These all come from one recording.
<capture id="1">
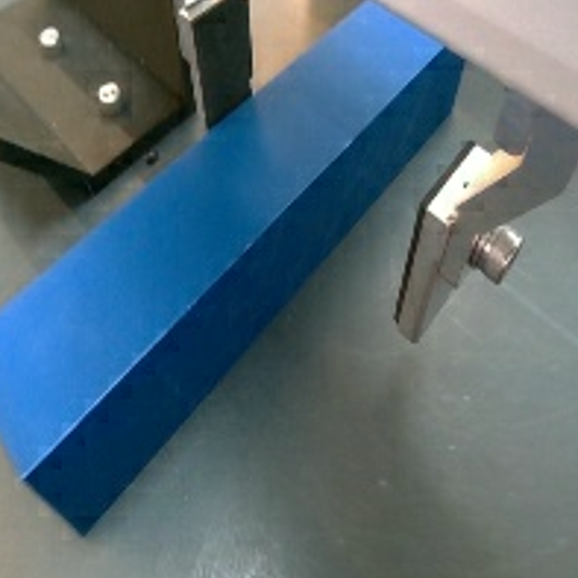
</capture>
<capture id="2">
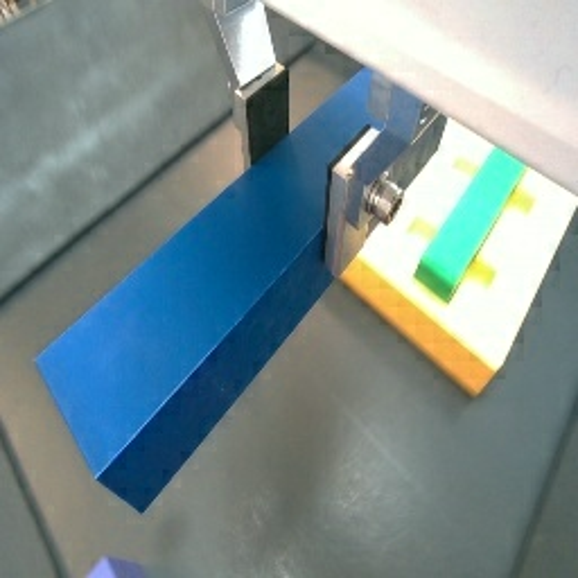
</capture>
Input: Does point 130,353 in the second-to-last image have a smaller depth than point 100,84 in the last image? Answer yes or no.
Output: Yes
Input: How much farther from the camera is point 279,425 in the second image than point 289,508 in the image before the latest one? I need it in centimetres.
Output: 21.8 centimeters
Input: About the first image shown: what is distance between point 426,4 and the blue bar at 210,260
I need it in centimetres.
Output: 7.8 centimeters
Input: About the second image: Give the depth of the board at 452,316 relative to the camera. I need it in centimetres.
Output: 33.3 centimeters
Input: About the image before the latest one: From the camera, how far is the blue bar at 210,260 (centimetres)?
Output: 12.9 centimeters
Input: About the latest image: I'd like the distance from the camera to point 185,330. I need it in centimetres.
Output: 10.6 centimeters
